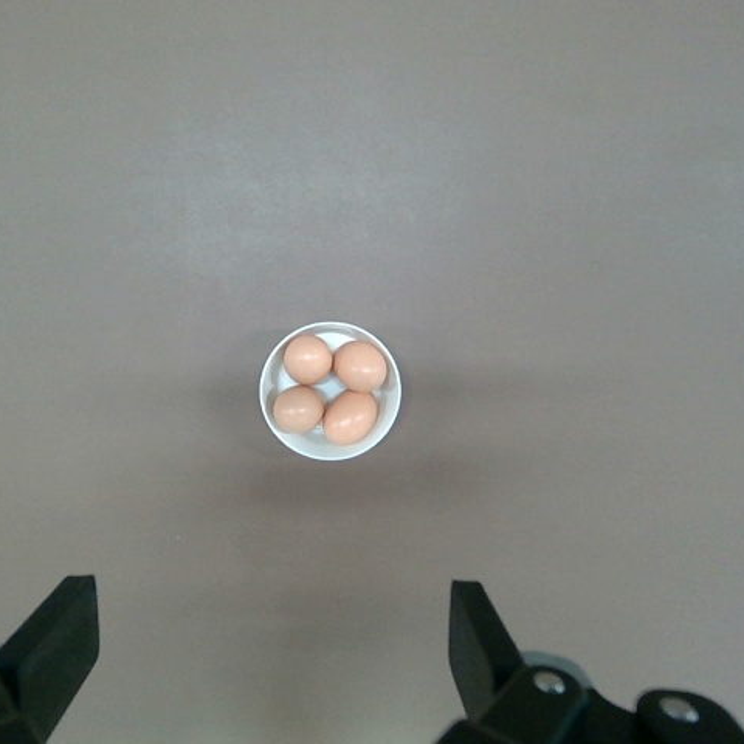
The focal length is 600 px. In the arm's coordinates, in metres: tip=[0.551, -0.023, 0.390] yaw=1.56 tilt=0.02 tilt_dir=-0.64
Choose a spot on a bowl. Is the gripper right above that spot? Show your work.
Bowl: pixel (330, 391)
Going straight down, the gripper lands at: (306, 390)
Error right in the image ≈ 0.022 m
Error up in the image ≈ -0.004 m
Image right, in the arm's axes = (cos(yaw), sin(yaw)) = (cos(1.56), sin(1.56)) = (0.011, 1.000)
Image up, in the arm's axes = (-sin(yaw), cos(yaw)) = (-1.000, 0.011)
Move = error right · image right + error up · image up = 0.022 · (0.011, 1.000) + (-0.004) · (-1.000, 0.011) = (0.004, 0.022) m
Target = tip + move = (0.551, -0.023) + (0.004, 0.022) = (0.555, -0.001) m
Distance to move = √(0.004² + 0.022²) = 0.022 m
Lined up (within 0.02 m)? 0.022 ≥ 0.02, so no
